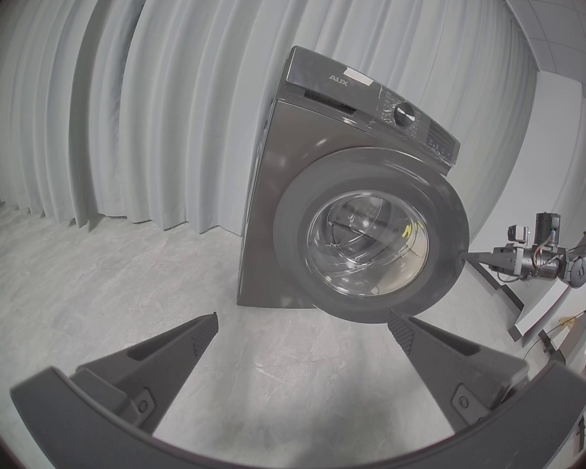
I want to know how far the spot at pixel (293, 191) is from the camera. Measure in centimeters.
40.3 centimeters.
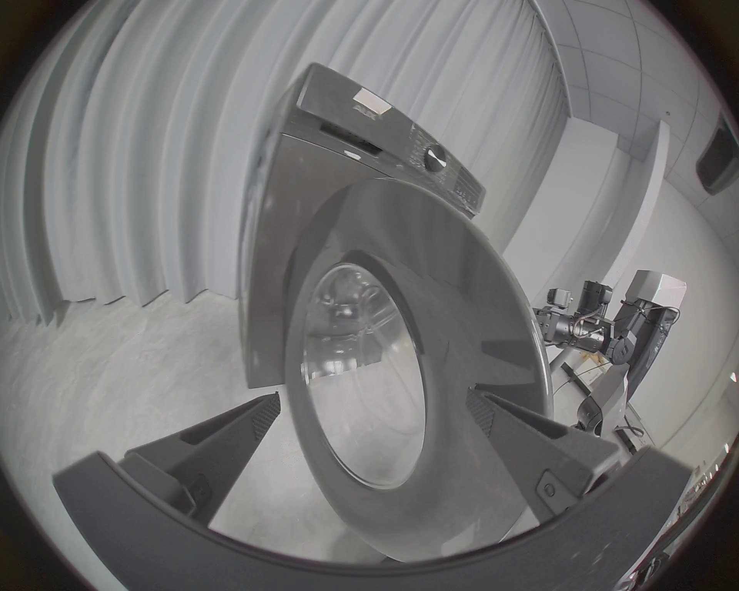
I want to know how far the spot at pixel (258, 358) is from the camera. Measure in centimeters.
49.3 centimeters.
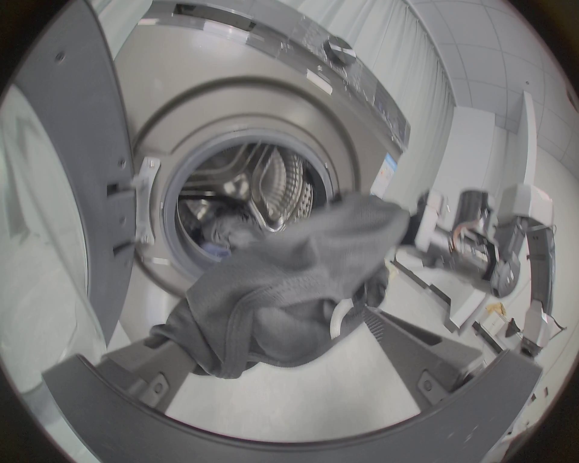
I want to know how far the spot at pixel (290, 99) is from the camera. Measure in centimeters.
18.8 centimeters.
